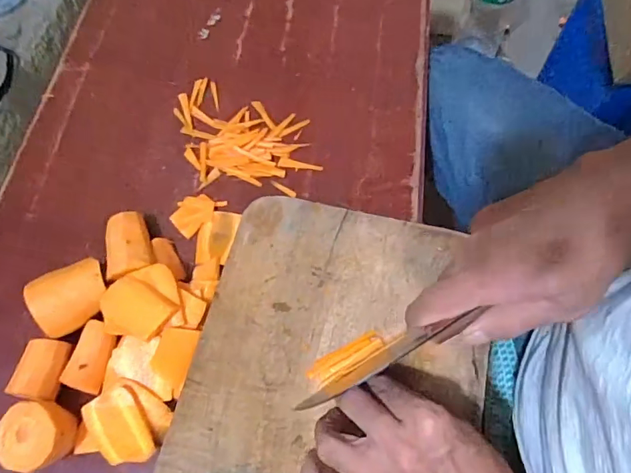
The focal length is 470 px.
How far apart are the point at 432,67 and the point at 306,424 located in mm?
417

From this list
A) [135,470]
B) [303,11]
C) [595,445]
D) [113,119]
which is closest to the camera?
[595,445]

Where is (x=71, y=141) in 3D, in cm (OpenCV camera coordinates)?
(-27.5, -10.6, 52.0)

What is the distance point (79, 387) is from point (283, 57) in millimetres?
421

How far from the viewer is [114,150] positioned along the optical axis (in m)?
0.519

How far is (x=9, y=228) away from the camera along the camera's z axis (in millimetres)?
467

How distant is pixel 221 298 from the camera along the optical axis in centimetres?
41.4

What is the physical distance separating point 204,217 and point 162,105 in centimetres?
16.3

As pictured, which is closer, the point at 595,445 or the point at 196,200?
the point at 595,445

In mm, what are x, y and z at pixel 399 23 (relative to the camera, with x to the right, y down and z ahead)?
(105, -267, 590)

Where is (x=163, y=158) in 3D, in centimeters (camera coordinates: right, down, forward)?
(-16.8, -8.7, 51.3)

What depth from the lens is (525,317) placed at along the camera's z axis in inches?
11.28

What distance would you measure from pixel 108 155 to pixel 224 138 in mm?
134

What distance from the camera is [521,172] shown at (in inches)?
19.38

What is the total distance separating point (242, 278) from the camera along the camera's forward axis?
420 mm

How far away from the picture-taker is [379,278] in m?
0.414

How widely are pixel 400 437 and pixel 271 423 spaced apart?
0.117m

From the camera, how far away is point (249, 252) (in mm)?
429

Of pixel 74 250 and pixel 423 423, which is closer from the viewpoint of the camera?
pixel 423 423

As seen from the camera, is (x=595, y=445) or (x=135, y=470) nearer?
(x=595, y=445)

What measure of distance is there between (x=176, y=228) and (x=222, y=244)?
0.051 m

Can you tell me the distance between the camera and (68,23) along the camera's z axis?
73.1 centimetres

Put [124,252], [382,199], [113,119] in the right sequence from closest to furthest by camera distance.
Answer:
1. [124,252]
2. [382,199]
3. [113,119]
